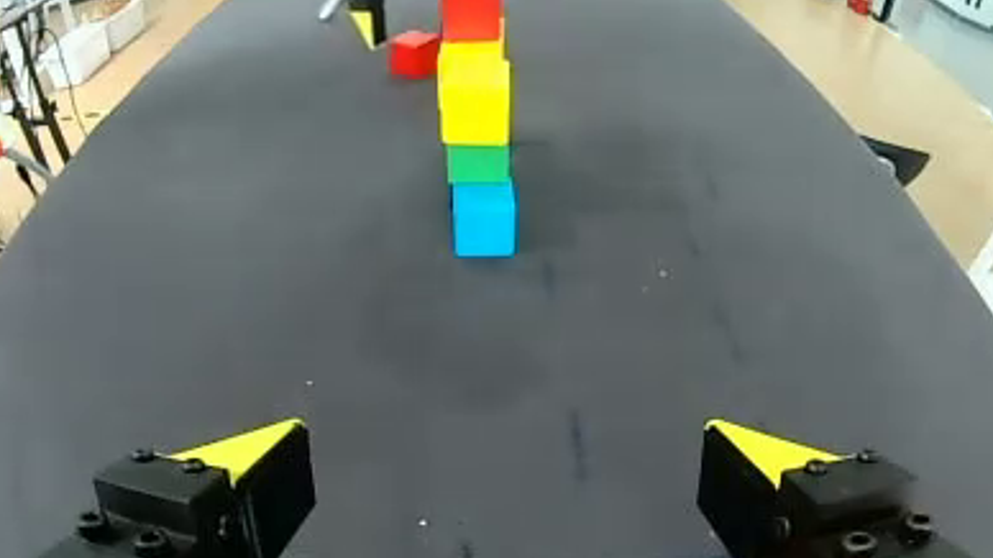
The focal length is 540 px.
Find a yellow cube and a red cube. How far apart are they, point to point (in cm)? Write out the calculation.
Yellow cube: at (472, 85), depth ≈ 23.0 cm
Red cube: at (472, 1), depth ≈ 25.2 cm
Offset across the image ≈ 5.2 cm
Depth offset = 25.2 - 23.0 = 2.2 cm
Straight-line distance = sqrt(offset across the image^2 + depth offset^2) = sqrt(5.2^2 + 2.2^2) = 5.6 cm
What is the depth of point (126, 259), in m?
0.256
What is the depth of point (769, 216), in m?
0.312
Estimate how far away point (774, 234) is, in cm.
30.0
